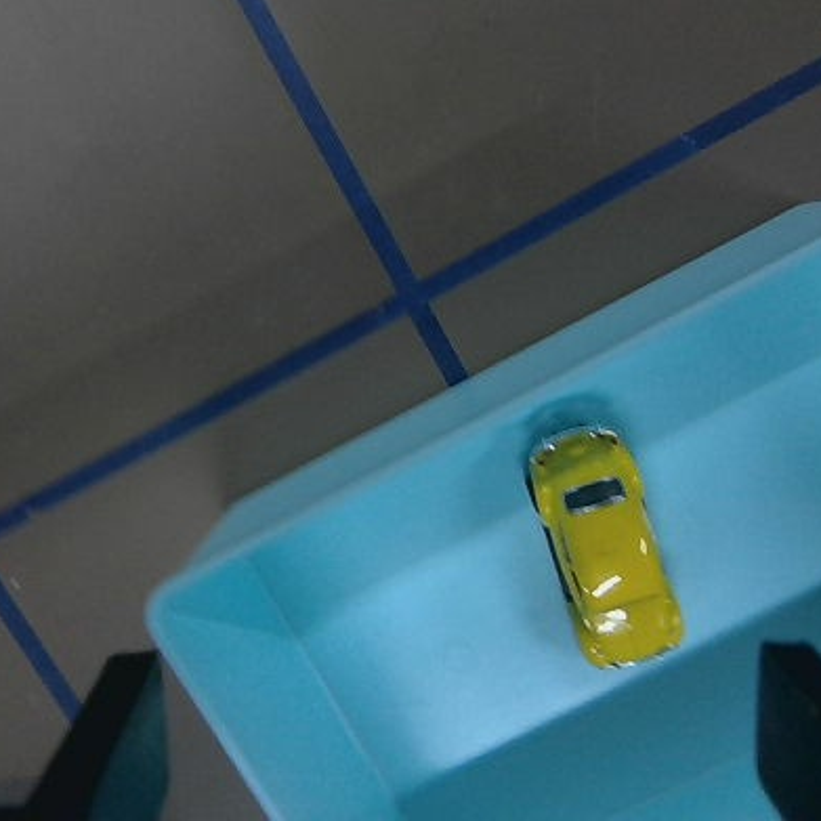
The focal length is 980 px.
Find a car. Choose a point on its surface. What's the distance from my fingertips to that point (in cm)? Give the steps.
Where the fingertips would meet: at (454, 668), depth ≈ 16.0 cm
Car: at (584, 486), depth ≈ 41.0 cm
Ahead = object depth - fingertip depth = 41.0 - 16.0 = 25.0 cm
Right of the fingertips ≈ 7.3 cm
Down from the fingertips ≈ 1.3 cm
Distance = sqrt(ahead^2 + right^2 + down^2) = sqrt(25.0^2 + 7.3^2 + 1.3^2) = 26.1 cm
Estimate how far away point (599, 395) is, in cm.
43.8
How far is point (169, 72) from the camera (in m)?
0.423
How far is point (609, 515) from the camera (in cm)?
40.8
